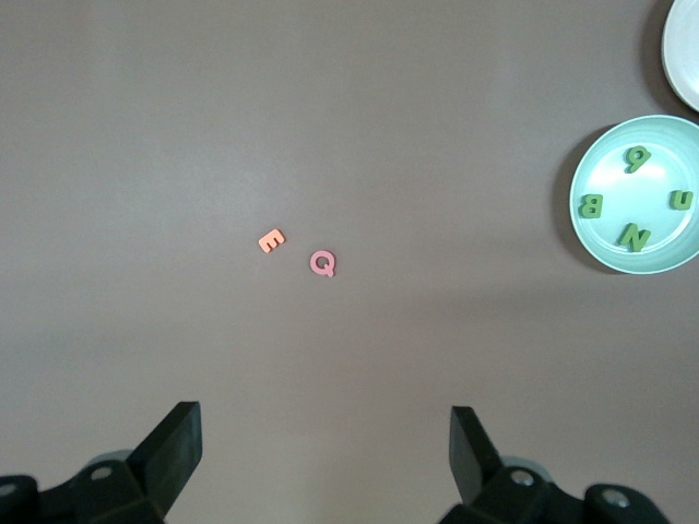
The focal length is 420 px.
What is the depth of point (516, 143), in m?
0.549
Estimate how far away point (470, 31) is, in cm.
53.2
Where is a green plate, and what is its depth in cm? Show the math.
Position in the image: (635, 199)
Edge pixels: (634, 119), (634, 273)
Span in pixels = 273 - 119 = 154 px
Real span ~ 19.3 cm
Distance from the camera = focal length * real span / span in pixels = 420 * 19.3 / 154 = 52.6 cm
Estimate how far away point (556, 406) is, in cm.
59.6
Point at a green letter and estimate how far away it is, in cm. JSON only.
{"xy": [635, 237], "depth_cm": 54.6}
